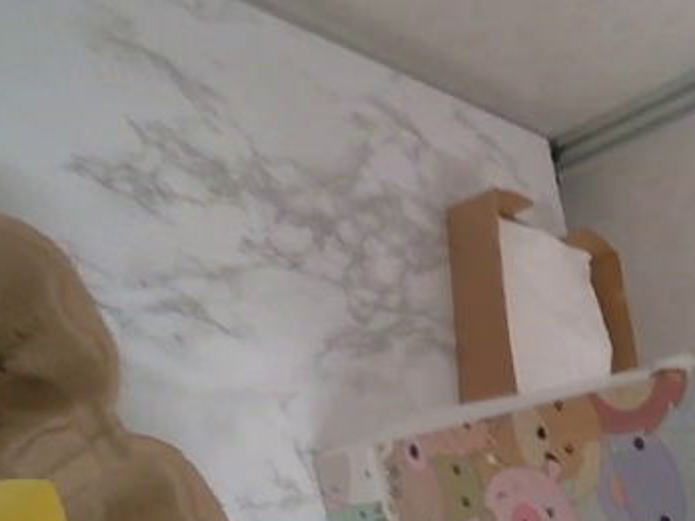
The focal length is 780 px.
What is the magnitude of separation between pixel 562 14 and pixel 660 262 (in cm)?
30.7

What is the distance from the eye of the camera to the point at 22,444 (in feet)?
1.027

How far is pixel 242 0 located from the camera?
602mm

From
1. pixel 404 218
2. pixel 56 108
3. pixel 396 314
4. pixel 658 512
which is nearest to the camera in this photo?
pixel 658 512

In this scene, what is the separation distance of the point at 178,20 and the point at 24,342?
27.9cm

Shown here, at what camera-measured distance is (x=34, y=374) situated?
0.359 metres

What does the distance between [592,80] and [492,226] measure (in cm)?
27.2

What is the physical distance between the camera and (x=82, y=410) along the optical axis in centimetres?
34.4

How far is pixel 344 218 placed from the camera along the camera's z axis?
1.979 ft

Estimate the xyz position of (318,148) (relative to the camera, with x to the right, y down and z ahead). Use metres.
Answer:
(-0.021, -0.085, 0.607)

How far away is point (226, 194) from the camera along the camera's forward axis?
0.531 meters

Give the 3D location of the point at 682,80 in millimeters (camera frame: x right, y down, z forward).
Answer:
(363, -196, 819)

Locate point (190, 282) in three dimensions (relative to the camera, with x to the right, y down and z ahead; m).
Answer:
(-0.094, 0.014, 0.488)

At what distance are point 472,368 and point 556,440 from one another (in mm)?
253

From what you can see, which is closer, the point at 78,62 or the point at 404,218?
the point at 78,62

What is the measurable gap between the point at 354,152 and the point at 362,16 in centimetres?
12.8

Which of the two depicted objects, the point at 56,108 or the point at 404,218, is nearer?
the point at 56,108

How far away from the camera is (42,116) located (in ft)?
1.500

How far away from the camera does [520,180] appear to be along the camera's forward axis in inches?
31.81

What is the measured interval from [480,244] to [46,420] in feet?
1.340

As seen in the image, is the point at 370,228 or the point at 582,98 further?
the point at 582,98

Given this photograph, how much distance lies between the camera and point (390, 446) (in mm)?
456

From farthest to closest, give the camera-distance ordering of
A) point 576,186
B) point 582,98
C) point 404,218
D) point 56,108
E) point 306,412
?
point 576,186
point 582,98
point 404,218
point 306,412
point 56,108
